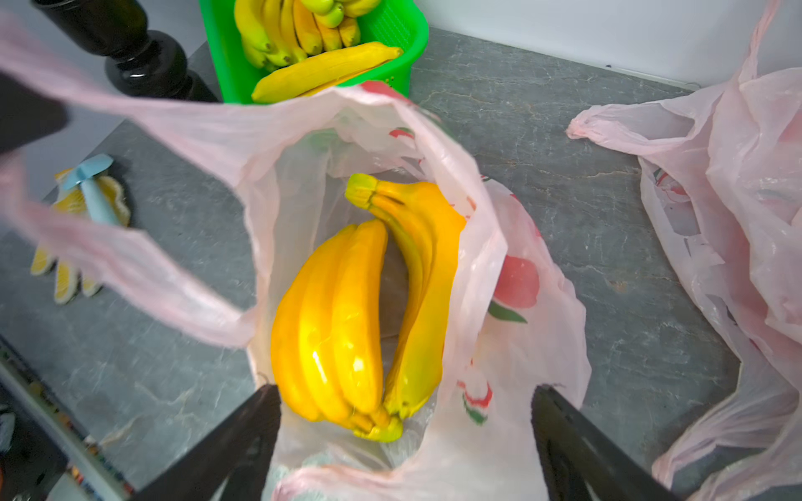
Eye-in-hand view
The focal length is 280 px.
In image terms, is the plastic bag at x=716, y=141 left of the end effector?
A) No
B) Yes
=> A
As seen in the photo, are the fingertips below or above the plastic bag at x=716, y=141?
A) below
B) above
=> A
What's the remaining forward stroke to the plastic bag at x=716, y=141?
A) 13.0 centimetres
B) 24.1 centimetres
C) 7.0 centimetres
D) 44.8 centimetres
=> B
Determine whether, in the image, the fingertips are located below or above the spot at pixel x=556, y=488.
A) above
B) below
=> A
